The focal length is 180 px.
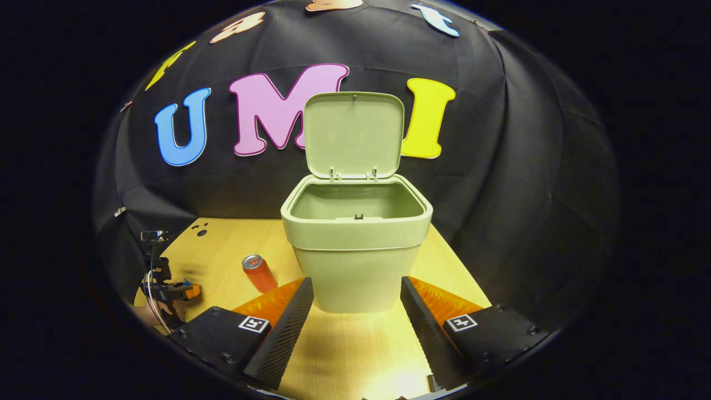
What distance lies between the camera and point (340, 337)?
0.26m

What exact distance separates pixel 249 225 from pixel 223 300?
0.40 metres

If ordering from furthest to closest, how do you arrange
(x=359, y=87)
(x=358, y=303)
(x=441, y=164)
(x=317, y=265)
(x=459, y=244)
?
(x=459, y=244)
(x=441, y=164)
(x=359, y=87)
(x=358, y=303)
(x=317, y=265)

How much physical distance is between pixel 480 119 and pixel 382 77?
357mm

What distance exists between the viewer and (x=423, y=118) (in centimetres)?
42.7

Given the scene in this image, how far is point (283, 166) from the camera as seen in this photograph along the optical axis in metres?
0.50

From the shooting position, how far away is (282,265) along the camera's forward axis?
46.7 cm

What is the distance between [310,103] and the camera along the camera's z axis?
276mm

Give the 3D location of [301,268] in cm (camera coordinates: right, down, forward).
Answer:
(-7.9, 10.5, 23.8)

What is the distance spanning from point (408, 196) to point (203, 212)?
2.889ft

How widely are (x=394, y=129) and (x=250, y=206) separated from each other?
0.60 meters

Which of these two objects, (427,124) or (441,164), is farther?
(441,164)

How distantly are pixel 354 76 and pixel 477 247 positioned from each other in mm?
810

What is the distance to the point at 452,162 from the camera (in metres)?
0.52

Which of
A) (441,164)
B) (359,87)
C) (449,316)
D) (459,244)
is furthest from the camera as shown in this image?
(459,244)

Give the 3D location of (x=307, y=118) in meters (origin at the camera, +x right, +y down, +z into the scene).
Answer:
(-0.091, -0.189, 0.292)

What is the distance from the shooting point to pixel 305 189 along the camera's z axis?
309mm

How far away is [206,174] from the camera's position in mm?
476

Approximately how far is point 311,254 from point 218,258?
500 mm

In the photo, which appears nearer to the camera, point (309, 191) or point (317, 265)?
point (317, 265)

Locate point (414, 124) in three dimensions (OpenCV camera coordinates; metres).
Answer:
(0.168, -0.263, 0.442)

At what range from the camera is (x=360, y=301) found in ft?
0.93
